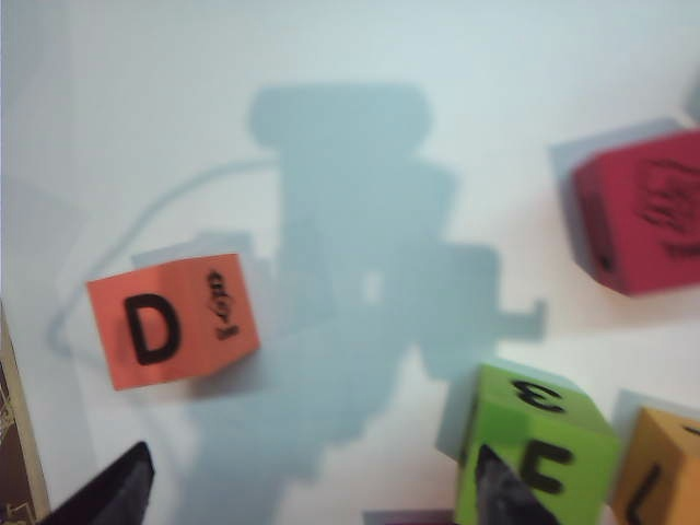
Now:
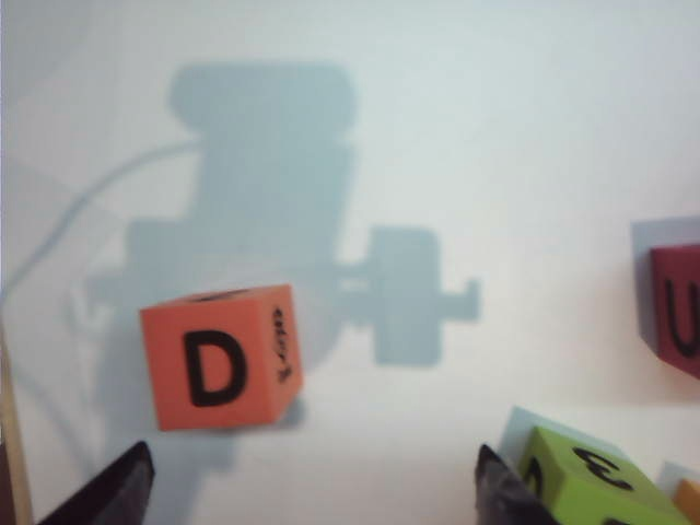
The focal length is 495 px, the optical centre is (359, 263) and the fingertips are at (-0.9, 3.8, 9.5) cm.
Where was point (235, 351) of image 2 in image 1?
[169, 312]
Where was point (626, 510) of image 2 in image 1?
[551, 431]
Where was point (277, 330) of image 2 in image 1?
[214, 292]
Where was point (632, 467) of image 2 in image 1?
[579, 396]
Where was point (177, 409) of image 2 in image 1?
[127, 369]
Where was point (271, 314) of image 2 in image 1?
[206, 277]
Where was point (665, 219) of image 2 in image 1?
[581, 138]
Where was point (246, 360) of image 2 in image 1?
[179, 319]
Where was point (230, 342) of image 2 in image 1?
[163, 304]
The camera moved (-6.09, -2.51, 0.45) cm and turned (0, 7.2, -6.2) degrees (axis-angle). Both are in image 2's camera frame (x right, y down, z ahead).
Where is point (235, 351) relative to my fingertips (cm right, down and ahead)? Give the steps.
In image 1: (169, 312)
Lens distortion: small
Corrected for the turn = (169, 312) rotated by (0, -7.2, 6.2) degrees = (89, 289)
Shift in x = 89 − 235 = -146 px
Pixels from centre = 89 − 359 = -270 px
Depth = (focal length × move right − pixels from centre × move ahead) / shift = (495 × (-6.09) − (-270) × 0.45) / (-146) = (-3014.55 − (-121.5)) / (-146) = -2893.05 / (-146) = 19.8 cm
Right of the camera = (x − centre x) × depth / focal length = (235 − 359) × 19.8 / 495 = -5.0 cm
Down from the camera = (y − centre y) × depth / focal length = (351 − 263) × 19.8 / 495 = 3.5 cm
From the fingertips = (right, down, depth) − fingertips = (-5.0, 3.5, 19.8) − (-0.9, 3.8, 9.5) = (-4.1, -0.3, 10.3) cm
Between the fingers? no
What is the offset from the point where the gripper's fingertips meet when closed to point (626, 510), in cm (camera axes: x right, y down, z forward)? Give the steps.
In image 1: (551, 431)
Lens distortion: small
Corrected for the turn = (551, 431) rotated by (0, -7.2, 6.2) degrees = (464, 441)
Shift in x = 464 − 626 = -162 px
Pixels from centre = 464 − 359 = 105 px
Depth = (focal length × move right − pixels from centre × move ahead) / shift = (495 × (-6.09) − 105 × 0.45) / (-162) = (-3014.55 − 47.25) / (-162) = -3061.8 / (-162) = 18.9 cm
Right of the camera = (x − centre x) × depth / focal length = (626 − 359) × 18.9 / 495 = 10.2 cm
Down from the camera = (y − centre y) × depth / focal length = (510 − 263) × 18.9 / 495 = 9.4 cm
From the fingertips = (right, down, depth) − fingertips = (10.2, 9.4, 18.9) − (-0.9, 3.8, 9.5) = (11.1, 5.6, 9.4) cm
Between the fingers? no
